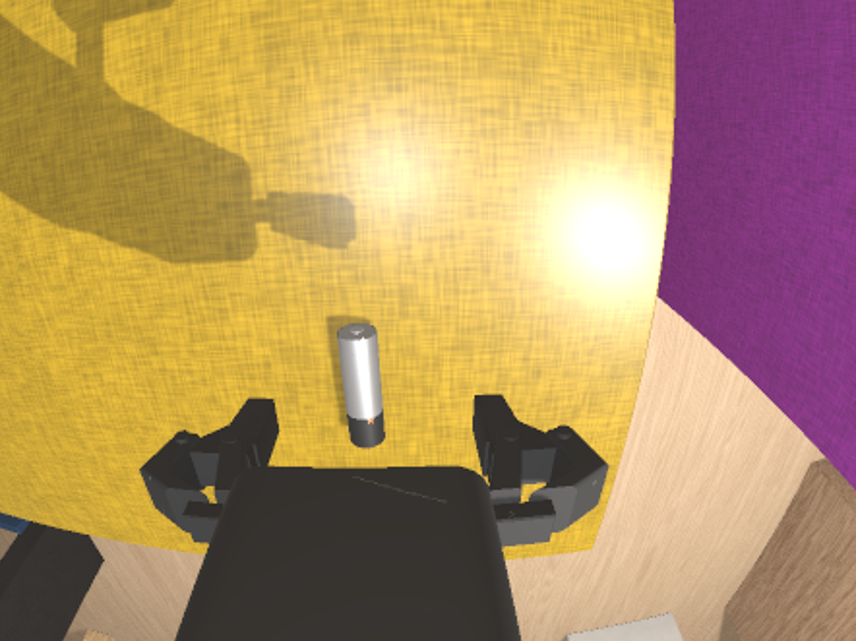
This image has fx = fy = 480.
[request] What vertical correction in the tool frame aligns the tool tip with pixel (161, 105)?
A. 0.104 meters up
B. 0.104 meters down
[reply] A
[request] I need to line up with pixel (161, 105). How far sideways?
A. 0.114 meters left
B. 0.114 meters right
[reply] A
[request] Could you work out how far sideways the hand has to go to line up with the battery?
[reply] 0.012 meters left
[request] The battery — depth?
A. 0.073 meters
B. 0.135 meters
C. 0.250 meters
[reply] C
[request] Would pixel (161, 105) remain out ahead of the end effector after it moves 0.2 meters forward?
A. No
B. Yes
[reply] A
